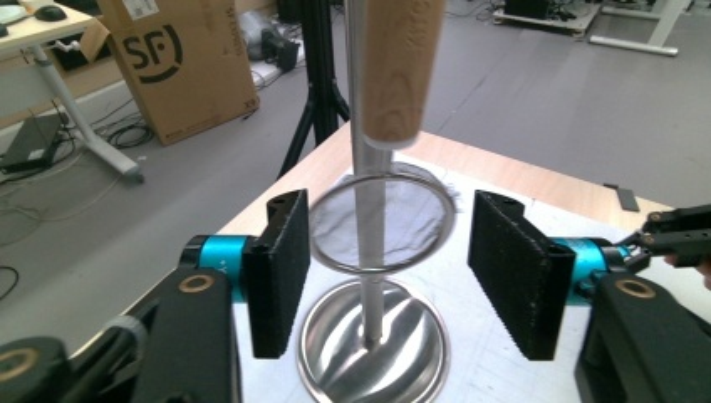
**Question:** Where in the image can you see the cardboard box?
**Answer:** (180,64)

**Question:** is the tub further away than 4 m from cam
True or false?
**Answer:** I'd need a view that shows the tub, and this one doesn't.

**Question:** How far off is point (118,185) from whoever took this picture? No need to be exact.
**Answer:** 1.5 m

